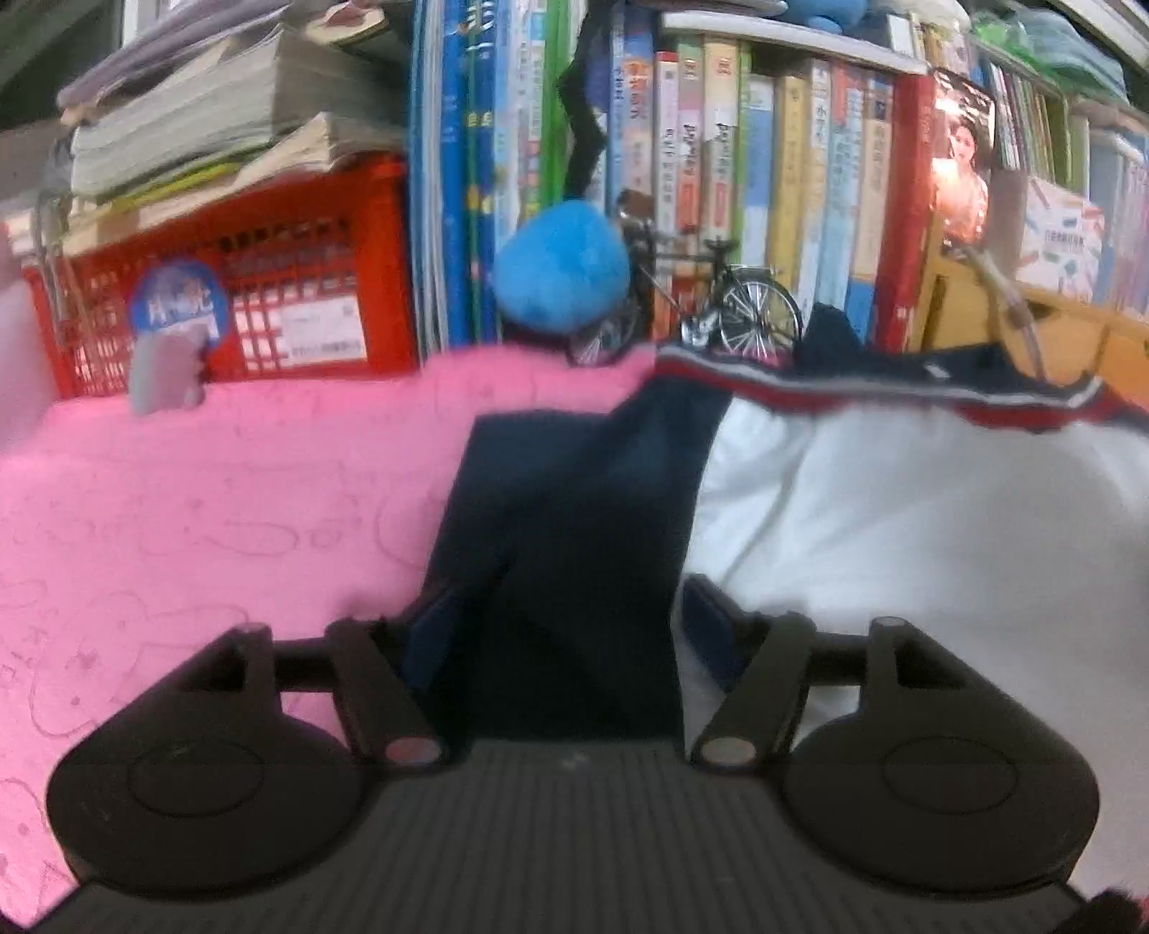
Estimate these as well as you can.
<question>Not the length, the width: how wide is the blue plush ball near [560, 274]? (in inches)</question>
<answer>around 3 inches</answer>
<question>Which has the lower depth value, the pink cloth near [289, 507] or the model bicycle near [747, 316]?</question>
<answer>the pink cloth</answer>
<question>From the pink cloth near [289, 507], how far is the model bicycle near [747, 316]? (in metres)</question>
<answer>around 0.29 metres</answer>
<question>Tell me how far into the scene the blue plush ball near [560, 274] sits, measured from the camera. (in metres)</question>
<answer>around 0.26 metres</answer>
